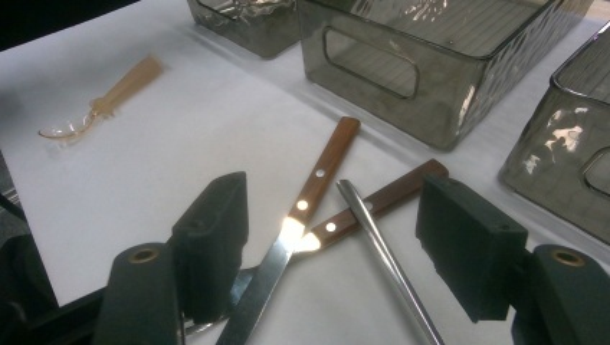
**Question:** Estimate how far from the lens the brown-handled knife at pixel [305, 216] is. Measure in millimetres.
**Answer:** 191 mm

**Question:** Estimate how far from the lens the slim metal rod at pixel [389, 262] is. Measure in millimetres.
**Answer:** 173 mm

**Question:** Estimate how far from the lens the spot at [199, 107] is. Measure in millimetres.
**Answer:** 285 mm

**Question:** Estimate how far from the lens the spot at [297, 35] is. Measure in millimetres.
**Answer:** 328 mm

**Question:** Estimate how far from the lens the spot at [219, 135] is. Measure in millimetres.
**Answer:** 259 mm

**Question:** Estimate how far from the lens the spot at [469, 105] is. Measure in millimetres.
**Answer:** 192 mm

